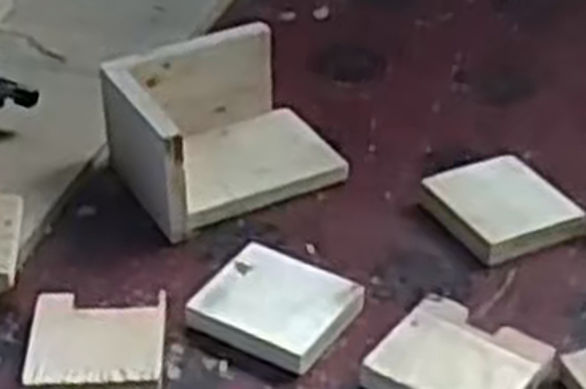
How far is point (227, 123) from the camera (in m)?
0.873
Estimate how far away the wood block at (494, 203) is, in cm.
87.9
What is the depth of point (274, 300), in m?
0.790
